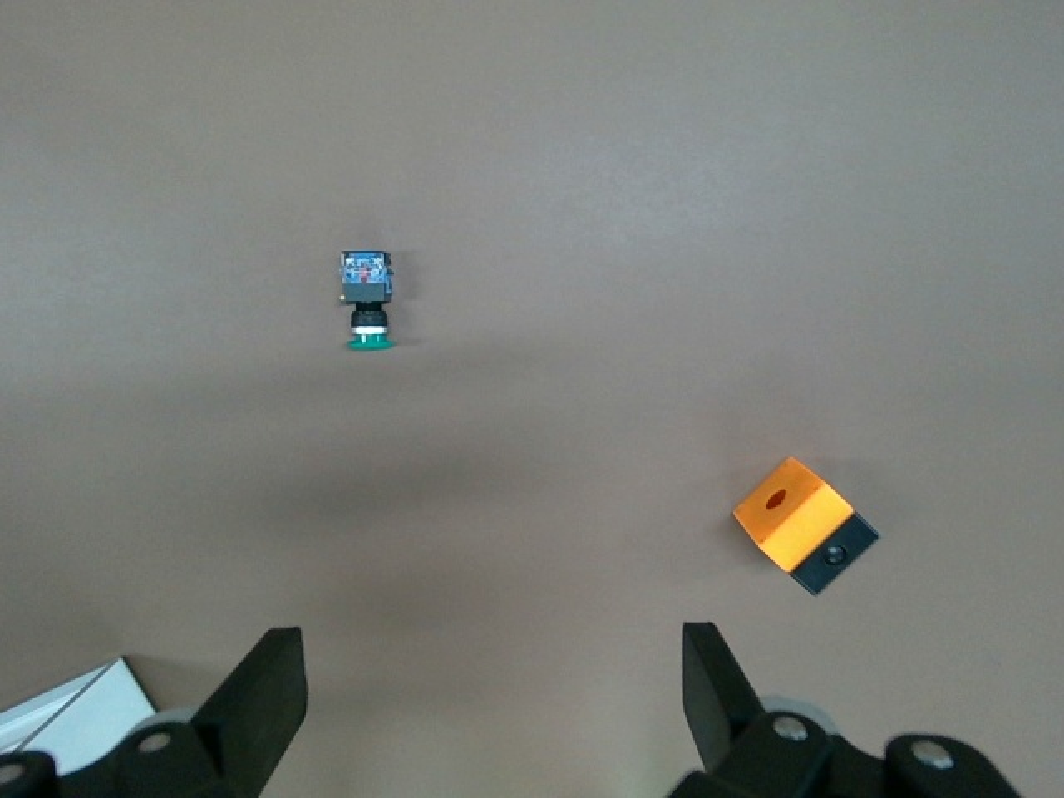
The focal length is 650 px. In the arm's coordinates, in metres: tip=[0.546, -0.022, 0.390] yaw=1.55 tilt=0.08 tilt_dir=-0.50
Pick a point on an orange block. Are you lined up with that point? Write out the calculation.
Orange block: at (802, 521)
Where the gripper would land: (536, 385)
Gap right in the image ≈ 0.204 m
Gap up in the image ≈ -0.094 m
Image right, in the arm's axes = (cos(yaw), sin(yaw)) = (cos(1.55), sin(1.55)) = (0.021, 1.000)
Image up, in the arm's axes = (-sin(yaw), cos(yaw)) = (-1.000, 0.021)
Move = gap right × image right + gap up × image up = 0.204 × (0.021, 1.000) + (-0.094) × (-1.000, 0.021) = (0.098, 0.202) m
Goal = tip + move = (0.546, -0.022) + (0.098, 0.202) = (0.644, 0.180) m
Distance to move = √(0.098² + 0.202²) = 0.225 m
Lined up (within 0.02 m)? 0.225 ≥ 0.02, so no
